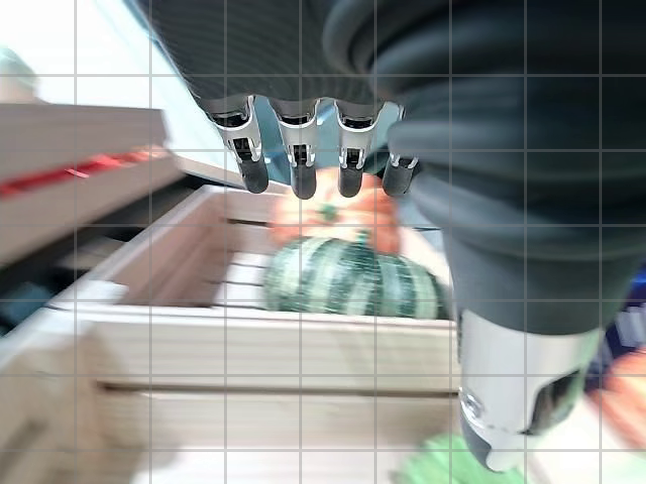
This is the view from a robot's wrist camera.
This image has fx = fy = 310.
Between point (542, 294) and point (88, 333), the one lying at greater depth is point (88, 333).
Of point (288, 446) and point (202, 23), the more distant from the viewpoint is point (288, 446).
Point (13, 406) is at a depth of 19.0 centimetres.
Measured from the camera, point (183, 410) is 30.6 centimetres away.
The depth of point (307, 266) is 35.1 centimetres.
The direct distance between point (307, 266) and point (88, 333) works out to 19.9 centimetres.
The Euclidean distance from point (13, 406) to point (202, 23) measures 24.9 centimetres.
